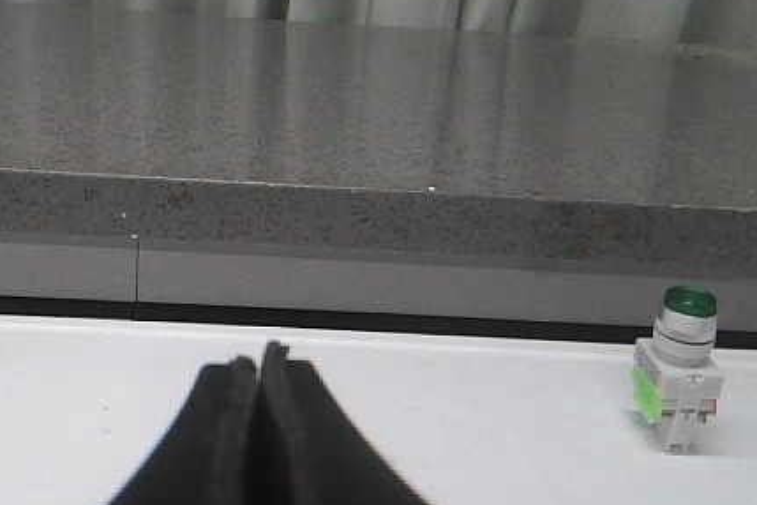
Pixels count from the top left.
### longest dimension the green-capped switch
85 millimetres

